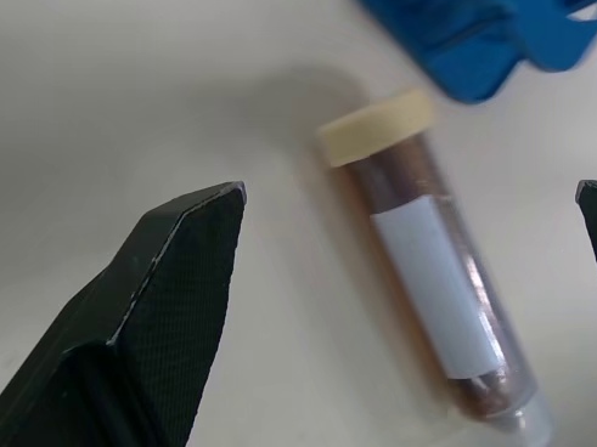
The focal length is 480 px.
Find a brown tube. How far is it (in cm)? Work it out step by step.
Position in the image: (376, 143)
Edges: (369, 106), (488, 419)
Size in the image = sqrt((488 - 369)**2 + (419 - 106)**2) = 335 px
Real size ~ 10.9 cm
Distance from the camera = focal length * real size / size in the image = 480 * 10.9 / 335 = 15.6 cm
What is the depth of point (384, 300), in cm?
16.7
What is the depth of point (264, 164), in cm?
15.4
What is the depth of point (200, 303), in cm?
7.6
